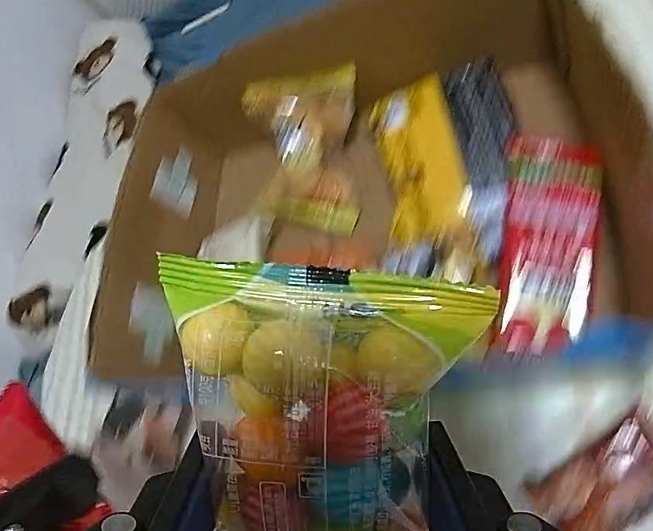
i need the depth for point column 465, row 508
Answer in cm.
7.7 cm

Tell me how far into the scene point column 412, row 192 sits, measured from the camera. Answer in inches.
12.7 in

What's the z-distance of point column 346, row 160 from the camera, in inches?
15.2 in

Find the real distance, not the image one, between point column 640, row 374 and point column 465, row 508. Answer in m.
0.226 m

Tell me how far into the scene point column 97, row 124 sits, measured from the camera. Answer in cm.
107.2 cm

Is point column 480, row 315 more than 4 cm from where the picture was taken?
yep

